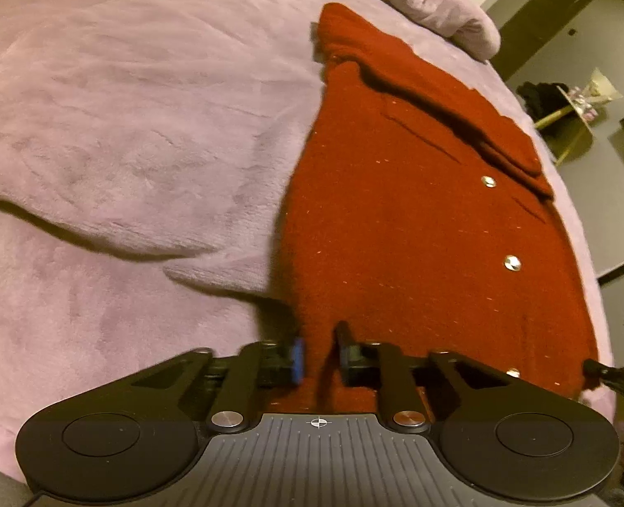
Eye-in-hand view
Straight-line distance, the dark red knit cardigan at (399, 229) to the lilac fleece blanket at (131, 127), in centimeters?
19.7 centimeters
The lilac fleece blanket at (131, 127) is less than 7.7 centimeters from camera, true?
no
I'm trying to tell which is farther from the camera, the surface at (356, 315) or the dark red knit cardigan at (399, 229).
the dark red knit cardigan at (399, 229)
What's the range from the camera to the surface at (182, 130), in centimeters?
18.5 centimeters
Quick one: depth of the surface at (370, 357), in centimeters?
10.3 centimeters
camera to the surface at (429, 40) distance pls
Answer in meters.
0.642 meters
